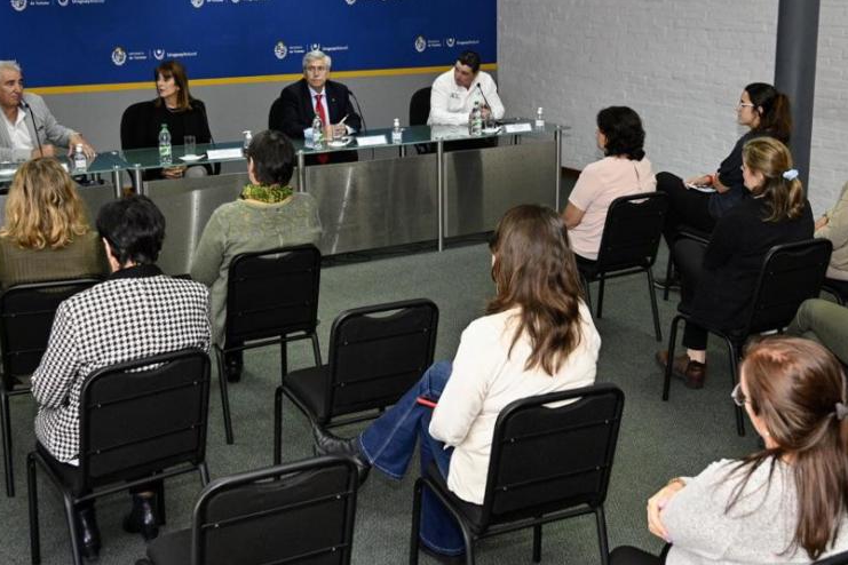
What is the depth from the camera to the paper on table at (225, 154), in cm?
599.2
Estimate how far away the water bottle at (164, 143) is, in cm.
601.0
